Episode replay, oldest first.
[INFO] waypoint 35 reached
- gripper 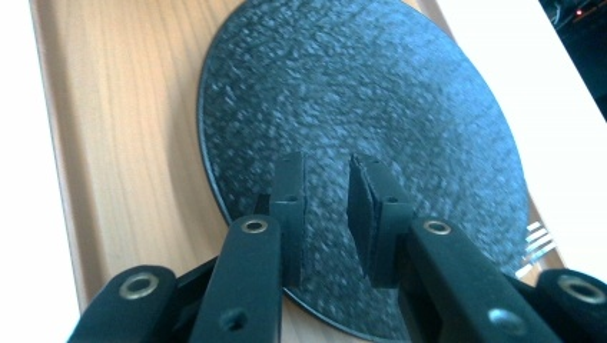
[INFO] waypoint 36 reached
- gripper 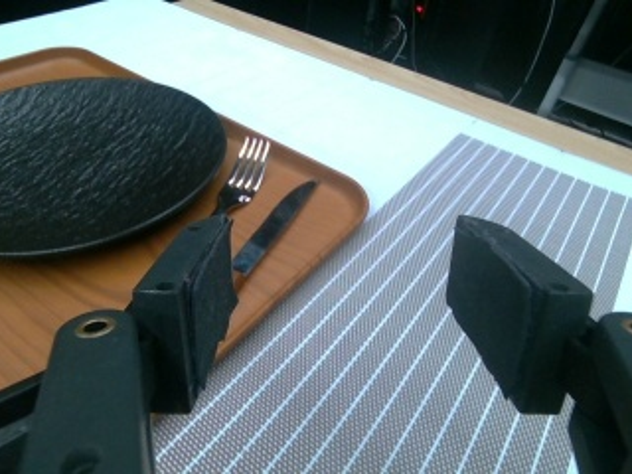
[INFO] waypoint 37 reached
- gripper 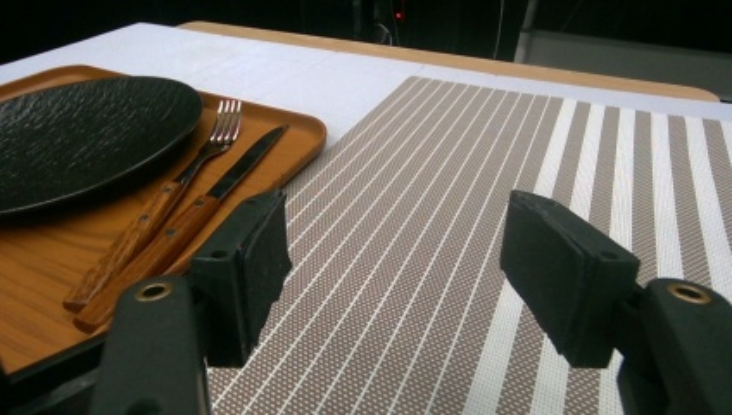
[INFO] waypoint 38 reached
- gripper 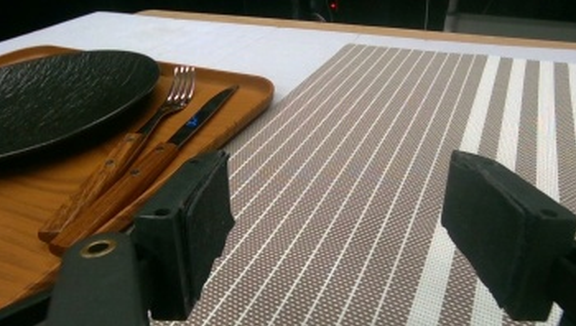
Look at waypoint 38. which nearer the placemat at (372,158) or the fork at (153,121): The placemat.
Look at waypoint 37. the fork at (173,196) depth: 10 inches.
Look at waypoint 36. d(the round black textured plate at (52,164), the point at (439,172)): 11 inches.
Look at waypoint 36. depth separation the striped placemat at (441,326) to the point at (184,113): 4 inches.
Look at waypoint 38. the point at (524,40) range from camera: 17 inches.
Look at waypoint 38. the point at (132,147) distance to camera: 10 inches.
